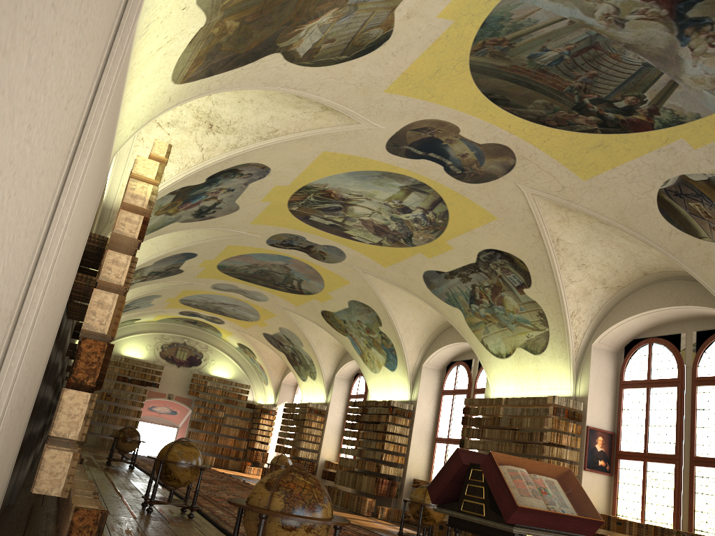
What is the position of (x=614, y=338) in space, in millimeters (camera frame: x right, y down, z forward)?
(6160, 1383, 14820)

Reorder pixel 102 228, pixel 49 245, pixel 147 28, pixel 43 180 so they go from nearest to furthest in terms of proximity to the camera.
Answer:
pixel 43 180, pixel 49 245, pixel 147 28, pixel 102 228

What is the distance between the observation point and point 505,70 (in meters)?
9.19

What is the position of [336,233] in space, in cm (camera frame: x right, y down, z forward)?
(-59, -130, 1717)

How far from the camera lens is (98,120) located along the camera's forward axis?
11.7ft

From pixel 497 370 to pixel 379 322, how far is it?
5.48 m

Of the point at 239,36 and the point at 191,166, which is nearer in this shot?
the point at 239,36

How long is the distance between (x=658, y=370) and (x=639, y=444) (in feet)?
5.59

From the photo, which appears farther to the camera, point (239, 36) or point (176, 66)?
point (239, 36)

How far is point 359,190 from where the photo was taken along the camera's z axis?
1415 cm

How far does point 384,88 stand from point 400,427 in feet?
45.6

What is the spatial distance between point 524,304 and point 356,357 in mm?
10732

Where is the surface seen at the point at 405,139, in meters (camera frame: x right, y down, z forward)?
(0.90, -2.63, 11.59)

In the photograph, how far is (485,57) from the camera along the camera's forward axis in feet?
29.2

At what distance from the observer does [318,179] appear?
537 inches

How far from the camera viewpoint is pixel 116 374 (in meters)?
34.1

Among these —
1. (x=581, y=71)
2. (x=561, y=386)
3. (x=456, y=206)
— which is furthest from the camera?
(x=561, y=386)

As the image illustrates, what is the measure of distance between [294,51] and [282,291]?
16771mm

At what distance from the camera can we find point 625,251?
42.9 ft

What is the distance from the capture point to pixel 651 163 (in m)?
10.3

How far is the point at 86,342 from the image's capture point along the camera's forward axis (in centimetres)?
664

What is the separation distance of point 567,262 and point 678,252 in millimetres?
2685
